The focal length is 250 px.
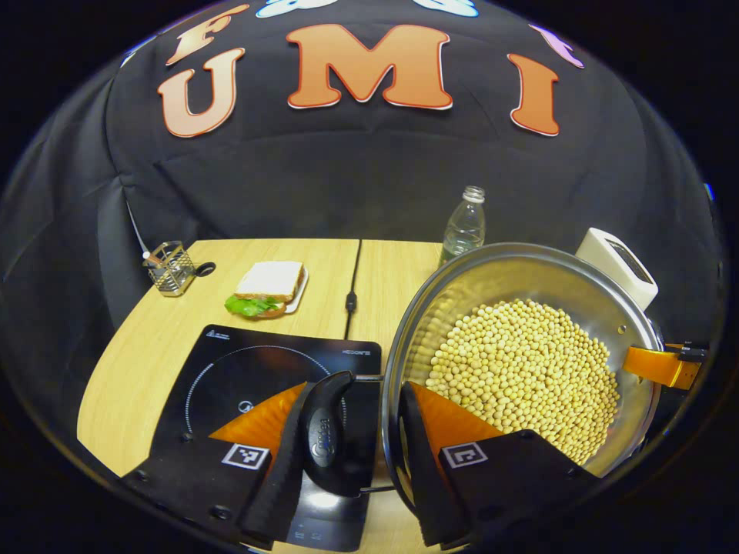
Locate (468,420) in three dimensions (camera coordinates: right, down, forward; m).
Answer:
(0.047, 0.074, 0.087)

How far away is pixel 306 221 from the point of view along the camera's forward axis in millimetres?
621

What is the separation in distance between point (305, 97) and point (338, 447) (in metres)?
0.60

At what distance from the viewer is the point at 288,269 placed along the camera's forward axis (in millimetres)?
433

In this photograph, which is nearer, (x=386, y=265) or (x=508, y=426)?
(x=508, y=426)

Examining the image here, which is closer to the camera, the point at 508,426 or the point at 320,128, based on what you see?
the point at 508,426

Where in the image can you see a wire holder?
[172,268]

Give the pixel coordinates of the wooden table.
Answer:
(145, 362)

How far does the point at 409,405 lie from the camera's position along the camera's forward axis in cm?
10.7

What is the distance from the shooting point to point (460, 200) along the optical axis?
1.838 feet

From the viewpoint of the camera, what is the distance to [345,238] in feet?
2.13

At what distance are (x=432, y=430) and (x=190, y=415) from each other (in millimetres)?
261

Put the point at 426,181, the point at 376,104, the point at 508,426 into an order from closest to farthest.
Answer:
the point at 508,426 → the point at 376,104 → the point at 426,181

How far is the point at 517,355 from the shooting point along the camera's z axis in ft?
0.60

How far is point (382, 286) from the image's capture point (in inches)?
18.08

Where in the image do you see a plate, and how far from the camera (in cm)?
[295, 301], 39.6 cm

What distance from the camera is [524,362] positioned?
177 millimetres

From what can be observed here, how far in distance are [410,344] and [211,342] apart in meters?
0.27

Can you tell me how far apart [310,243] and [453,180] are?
39.5 cm

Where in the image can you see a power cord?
[351, 296]

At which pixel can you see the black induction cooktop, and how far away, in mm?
(245, 368), 244 mm

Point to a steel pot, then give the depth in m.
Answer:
[476, 282], 0.201 m

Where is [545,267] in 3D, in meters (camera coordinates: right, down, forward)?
(0.179, -0.011, 0.200)
